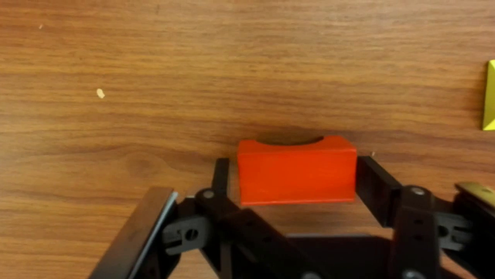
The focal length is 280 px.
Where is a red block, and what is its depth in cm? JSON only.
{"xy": [297, 176], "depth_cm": 15.0}
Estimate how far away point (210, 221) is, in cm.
11.2
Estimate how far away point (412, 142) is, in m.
0.170
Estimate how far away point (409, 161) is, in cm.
17.2
